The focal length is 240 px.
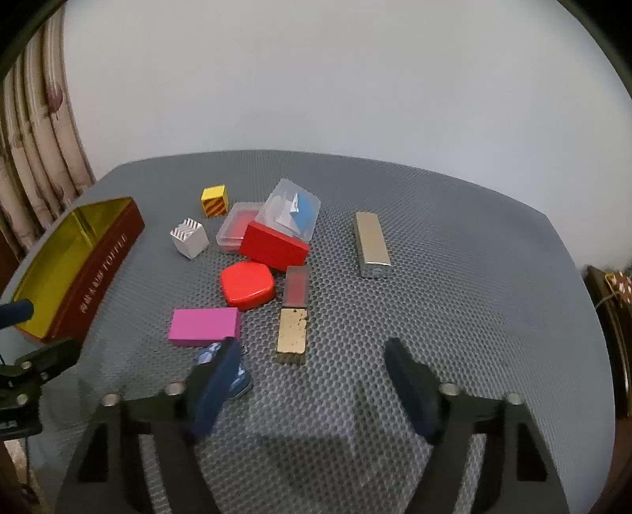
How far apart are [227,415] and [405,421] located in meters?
0.139

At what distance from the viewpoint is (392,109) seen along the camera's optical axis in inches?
13.89

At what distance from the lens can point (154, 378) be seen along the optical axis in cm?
17.0

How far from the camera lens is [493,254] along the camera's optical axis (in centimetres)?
28.1

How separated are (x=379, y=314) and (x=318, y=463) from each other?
14.4 cm

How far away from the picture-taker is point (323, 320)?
21.7 cm

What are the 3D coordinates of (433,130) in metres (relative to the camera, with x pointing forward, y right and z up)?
(0.356, 0.231, 0.266)

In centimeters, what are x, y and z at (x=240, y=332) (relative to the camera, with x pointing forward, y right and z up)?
(20.8, -6.3, -5.4)

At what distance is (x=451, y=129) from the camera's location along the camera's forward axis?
342 millimetres

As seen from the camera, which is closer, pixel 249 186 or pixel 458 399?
pixel 458 399

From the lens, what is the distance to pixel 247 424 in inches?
6.07

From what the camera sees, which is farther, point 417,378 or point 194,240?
point 194,240

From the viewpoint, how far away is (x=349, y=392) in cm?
17.3

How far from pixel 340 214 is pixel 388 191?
0.373ft

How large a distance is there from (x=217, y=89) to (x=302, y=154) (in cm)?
24.4

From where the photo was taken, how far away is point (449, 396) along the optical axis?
0.065m

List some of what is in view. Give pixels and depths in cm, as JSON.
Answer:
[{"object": "grey honeycomb mat", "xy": [454, 245], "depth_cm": 29.0}, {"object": "gold lipstick case", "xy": [293, 332], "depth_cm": 19.0}]

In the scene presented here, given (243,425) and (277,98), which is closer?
(243,425)
